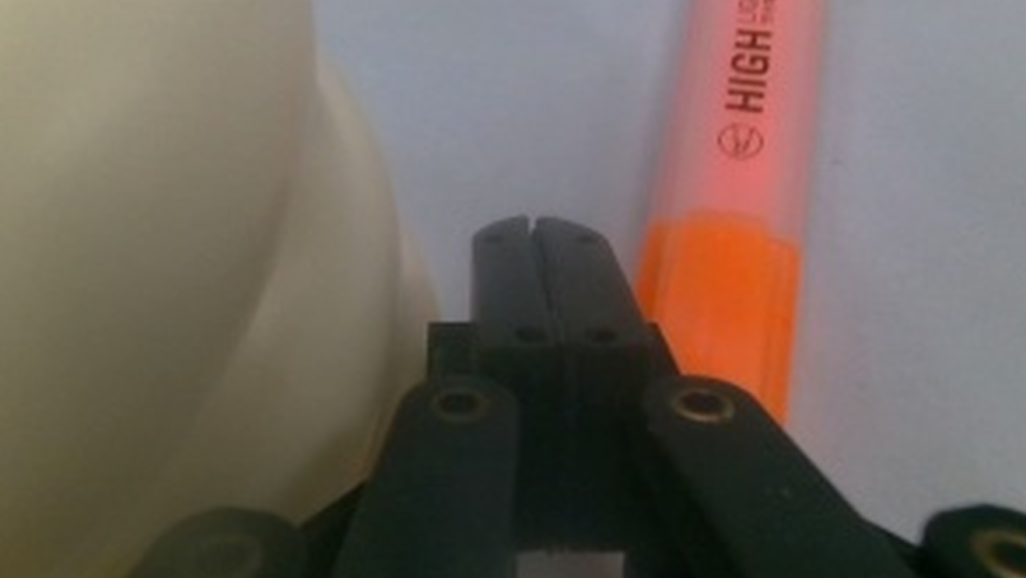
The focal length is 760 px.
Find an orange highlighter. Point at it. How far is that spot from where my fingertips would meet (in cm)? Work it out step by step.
Where the fingertips would meet: at (524, 278), depth ~ 11.2 cm
Orange highlighter: at (719, 257), depth ~ 11.5 cm
Forward = object depth - fingertip depth = 11.5 - 11.2 = 0.3 cm
Right of the fingertips ~ 3.0 cm
Down from the fingertips ~ -0.3 cm
Total distance = sqrt(forward**2 + right**2 + down**2) = sqrt(0.3**2 + 3.0**2 + (-0.3)**2) = 3.0 cm
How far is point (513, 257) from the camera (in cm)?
9.5
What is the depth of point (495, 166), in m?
0.146
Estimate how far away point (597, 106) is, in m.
0.150
